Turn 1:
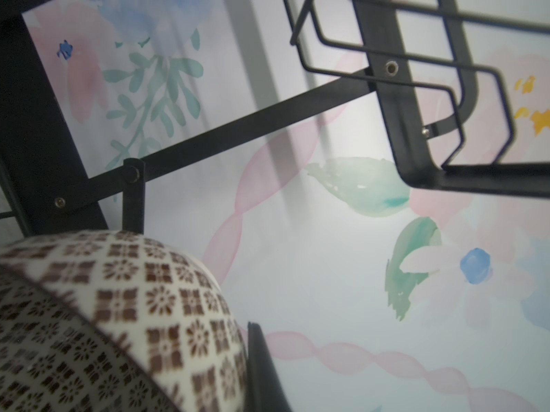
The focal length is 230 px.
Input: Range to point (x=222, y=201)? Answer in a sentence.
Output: I'd estimate 19.0 centimeters.
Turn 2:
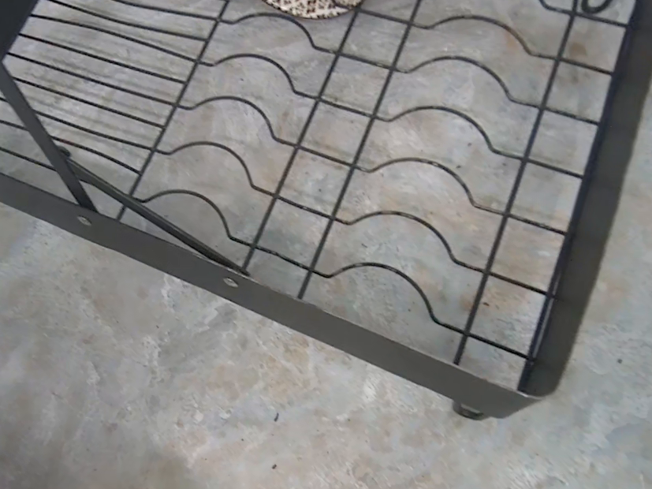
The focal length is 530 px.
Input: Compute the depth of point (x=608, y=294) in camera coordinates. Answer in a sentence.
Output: That's 34.5 centimeters.
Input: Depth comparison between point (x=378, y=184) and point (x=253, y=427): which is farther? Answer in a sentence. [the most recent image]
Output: Point (x=378, y=184) is further.
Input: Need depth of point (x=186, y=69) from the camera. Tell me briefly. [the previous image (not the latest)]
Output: Roughly 17.1 centimeters.
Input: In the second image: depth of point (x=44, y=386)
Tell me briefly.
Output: Depth: 30.3 centimeters.
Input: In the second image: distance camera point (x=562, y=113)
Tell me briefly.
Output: 36.6 centimeters, roughly.
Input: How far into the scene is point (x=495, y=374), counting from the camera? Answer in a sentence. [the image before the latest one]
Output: The camera is 25.5 centimeters from point (x=495, y=374).
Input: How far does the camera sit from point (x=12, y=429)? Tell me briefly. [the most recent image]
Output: Roughly 29.1 centimeters.
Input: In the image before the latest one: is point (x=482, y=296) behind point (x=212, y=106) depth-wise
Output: Yes.
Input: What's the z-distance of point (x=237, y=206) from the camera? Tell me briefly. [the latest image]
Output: Close to 35.2 centimeters.
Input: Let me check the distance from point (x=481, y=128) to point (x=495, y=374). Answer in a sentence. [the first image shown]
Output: It's about 21.3 centimeters.
